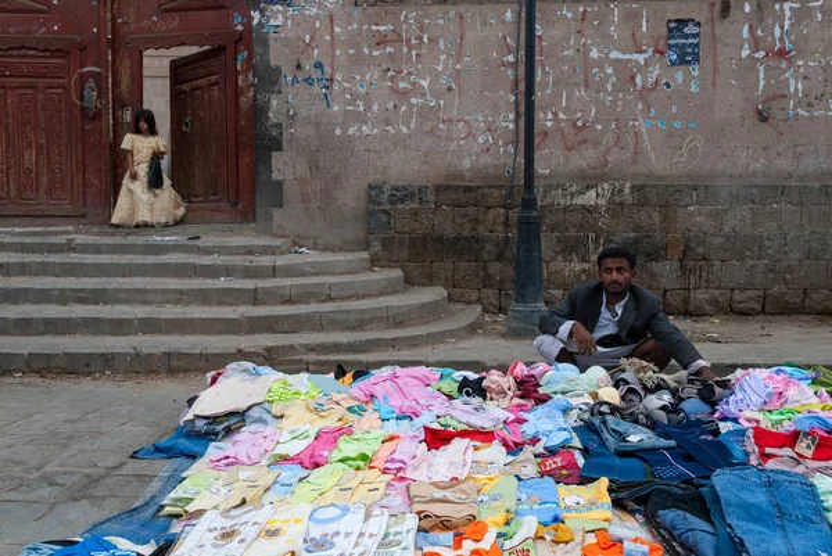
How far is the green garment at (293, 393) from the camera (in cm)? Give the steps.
Endpoints: (267, 393), (321, 392)
True size ≈ 34.9 cm
Apparent size = √((321 - 267)² + (393 - 392)²) = 54 px
Focal length ≈ 850 px
Depth = focal length × true size / apparent size = 850 × 34.9 / 54 = 549.4 cm
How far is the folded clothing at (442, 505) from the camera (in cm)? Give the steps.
Endpoints: (410, 505), (477, 505)
True size ≈ 29.7 cm
Apparent size = 477 - 410 = 67 px
Depth = focal length × true size / apparent size = 850 × 29.7 / 67 = 376.8 cm
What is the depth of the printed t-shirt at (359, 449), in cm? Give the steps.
Endpoints: (328, 463), (383, 432)
True size ≈ 33.7 cm
Apparent size = √((383 - 328)² + (463 - 432)²) = 63 px
Depth = focal length × true size / apparent size = 850 × 33.7 / 63 = 454.7 cm
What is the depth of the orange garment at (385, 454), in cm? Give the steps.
Endpoints: (395, 434), (373, 469)
True size ≈ 22.1 cm
Apparent size = √((395 - 373)² + (469 - 434)²) = 41 px
Depth = focal length × true size / apparent size = 850 × 22.1 / 41 = 458.2 cm
